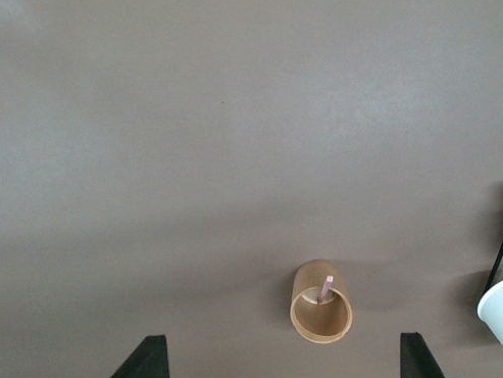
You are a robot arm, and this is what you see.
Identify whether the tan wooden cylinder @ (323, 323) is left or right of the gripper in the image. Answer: The lateral correction needed for the tan wooden cylinder @ (323, 323) is to the right.
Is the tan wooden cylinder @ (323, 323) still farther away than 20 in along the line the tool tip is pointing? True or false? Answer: False.
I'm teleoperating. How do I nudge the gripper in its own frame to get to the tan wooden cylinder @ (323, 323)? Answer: In the gripper's frame, the offset from the fingertips to the tan wooden cylinder @ (323, 323) is 1.3 in right, 6.6 in down and 15.0 in forward.
